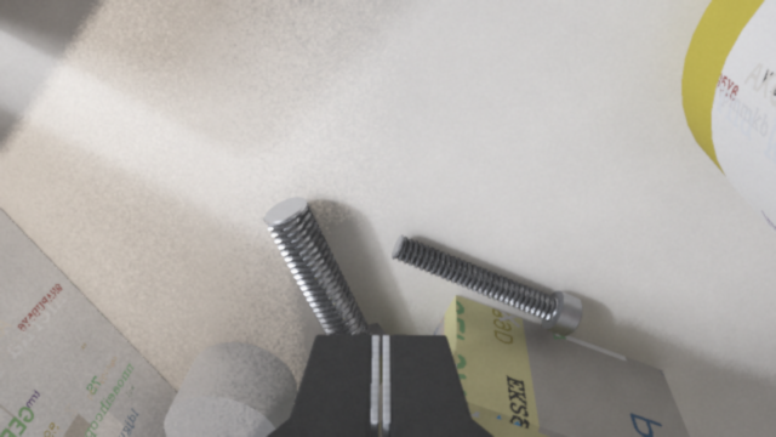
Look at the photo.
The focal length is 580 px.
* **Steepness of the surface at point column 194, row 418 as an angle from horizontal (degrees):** 0
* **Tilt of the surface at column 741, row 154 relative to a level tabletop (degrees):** 90
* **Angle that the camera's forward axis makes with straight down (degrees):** 32
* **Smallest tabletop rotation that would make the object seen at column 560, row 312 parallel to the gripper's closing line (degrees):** 23
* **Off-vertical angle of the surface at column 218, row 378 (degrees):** 0
